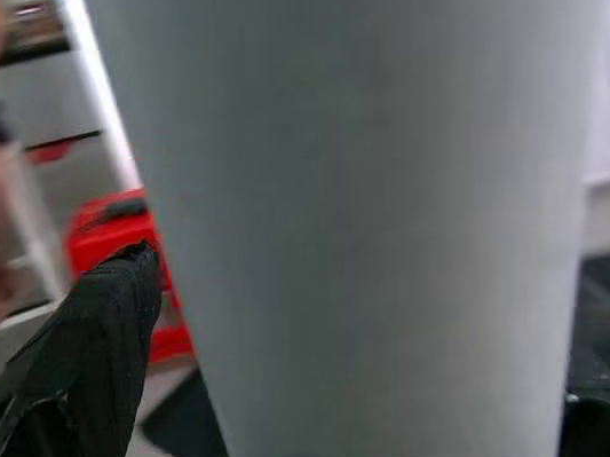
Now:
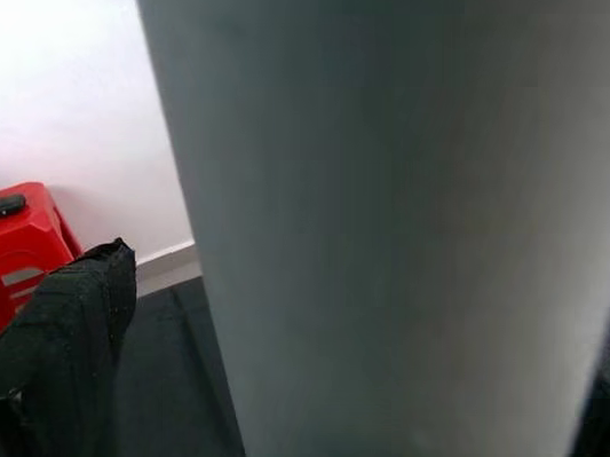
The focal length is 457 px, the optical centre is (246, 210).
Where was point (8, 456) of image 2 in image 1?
on the gripper
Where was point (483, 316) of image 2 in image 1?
out of view
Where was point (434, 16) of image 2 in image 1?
out of view
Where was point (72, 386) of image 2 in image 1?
on the gripper
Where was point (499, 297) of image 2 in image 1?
out of view
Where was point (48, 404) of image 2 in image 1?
on the gripper
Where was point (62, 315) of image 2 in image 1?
on the gripper
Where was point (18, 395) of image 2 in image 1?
on the gripper
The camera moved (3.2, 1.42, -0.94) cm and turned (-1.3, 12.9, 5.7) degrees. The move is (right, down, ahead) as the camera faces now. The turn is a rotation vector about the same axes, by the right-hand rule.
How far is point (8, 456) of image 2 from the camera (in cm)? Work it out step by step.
Match in image 1: it moves with the camera, so can't triangulate
Depth ≈ 6.1 cm
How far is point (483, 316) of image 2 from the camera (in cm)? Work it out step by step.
Match in image 1: out of view, so can't triangulate
Depth ≈ 4.5 cm
